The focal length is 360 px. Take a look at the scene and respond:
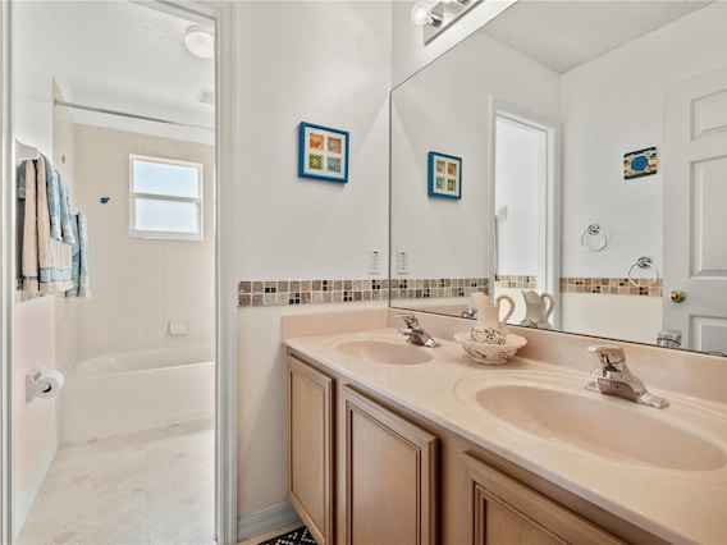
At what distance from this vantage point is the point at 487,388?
92 cm

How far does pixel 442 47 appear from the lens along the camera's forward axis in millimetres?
1572

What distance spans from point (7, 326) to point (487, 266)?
5.41ft

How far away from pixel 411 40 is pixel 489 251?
1078mm

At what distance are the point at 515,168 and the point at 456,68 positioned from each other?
54 centimetres

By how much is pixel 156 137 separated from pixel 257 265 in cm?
256

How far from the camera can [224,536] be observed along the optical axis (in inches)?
54.4

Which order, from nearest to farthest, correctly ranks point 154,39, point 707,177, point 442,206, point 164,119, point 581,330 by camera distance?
1. point 707,177
2. point 581,330
3. point 442,206
4. point 154,39
5. point 164,119

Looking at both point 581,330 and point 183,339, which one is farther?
point 183,339

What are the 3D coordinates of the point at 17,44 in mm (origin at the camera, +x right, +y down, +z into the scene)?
(-1226, -809, 1242)

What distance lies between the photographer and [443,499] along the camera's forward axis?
77 centimetres

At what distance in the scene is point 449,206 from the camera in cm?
162

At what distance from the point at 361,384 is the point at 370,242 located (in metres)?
0.87

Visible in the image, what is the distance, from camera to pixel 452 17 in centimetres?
150

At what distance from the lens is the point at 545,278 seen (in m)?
1.22

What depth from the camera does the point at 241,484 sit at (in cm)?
144

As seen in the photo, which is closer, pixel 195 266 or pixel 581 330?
pixel 581 330

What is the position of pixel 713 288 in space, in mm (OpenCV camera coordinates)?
(809, 37, 860)

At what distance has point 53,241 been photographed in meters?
1.56

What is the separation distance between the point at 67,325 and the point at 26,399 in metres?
1.36

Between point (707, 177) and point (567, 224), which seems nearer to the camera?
point (707, 177)

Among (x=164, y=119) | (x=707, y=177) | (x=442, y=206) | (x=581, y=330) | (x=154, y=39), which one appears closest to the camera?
(x=707, y=177)

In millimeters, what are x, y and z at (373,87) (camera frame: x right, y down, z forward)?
(45, -900, 1759)
